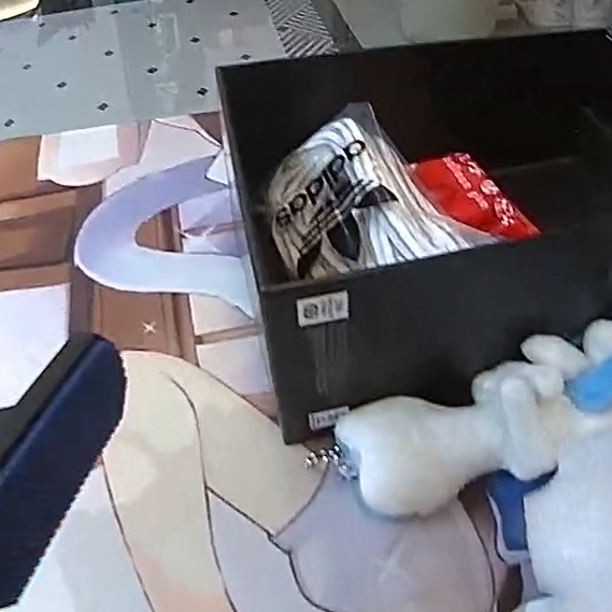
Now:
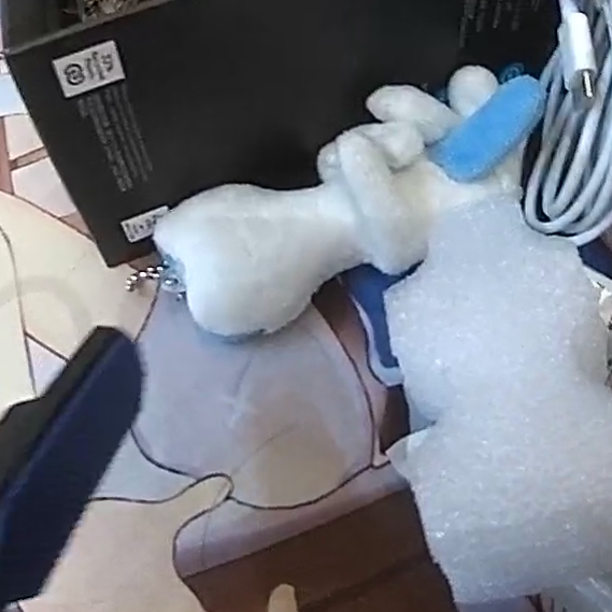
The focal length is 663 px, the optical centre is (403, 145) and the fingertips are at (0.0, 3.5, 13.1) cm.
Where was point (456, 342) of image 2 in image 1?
[579, 538]
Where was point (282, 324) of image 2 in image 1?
[432, 509]
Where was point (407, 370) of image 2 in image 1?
[537, 556]
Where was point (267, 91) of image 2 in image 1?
[444, 328]
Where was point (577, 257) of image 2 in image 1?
out of view
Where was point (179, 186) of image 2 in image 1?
[360, 391]
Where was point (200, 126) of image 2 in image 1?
[386, 347]
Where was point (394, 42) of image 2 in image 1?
[547, 297]
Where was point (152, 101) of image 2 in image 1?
[362, 334]
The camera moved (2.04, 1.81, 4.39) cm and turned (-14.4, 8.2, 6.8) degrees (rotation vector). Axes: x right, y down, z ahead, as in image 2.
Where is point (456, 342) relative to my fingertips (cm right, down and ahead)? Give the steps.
In image 1: (579, 538)
Lens distortion: too large to triangulate
Estimated depth ≈ 11.1 cm
Right of the camera = (x - centre x) × depth / focal length = (456 - 403) × 11.1 / 663 = 0.9 cm
Down from the camera = (y - centre y) × depth / focal length = (342 - 145) × 11.1 / 663 = 3.3 cm
Offset = (right, down, depth) - fingertips = (0.9, 3.3, 11.1) - (0.0, 3.5, 13.1) = (0.9, -0.2, -2.0) cm
Between the fingers? yes
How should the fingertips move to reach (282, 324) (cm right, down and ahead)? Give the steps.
In image 1: (432, 509)
Lens distortion: too large to triangulate
Estimated depth ≈ 14.7 cm
Right of the camera ≈ -2.8 cm
Down from the camera ≈ 4.1 cm
Offset = (right, down, depth) - fingertips = (-2.8, 4.1, 14.7) - (0.0, 3.5, 13.1) = (-2.8, 0.6, 1.6) cm
Between the fingers? maybe
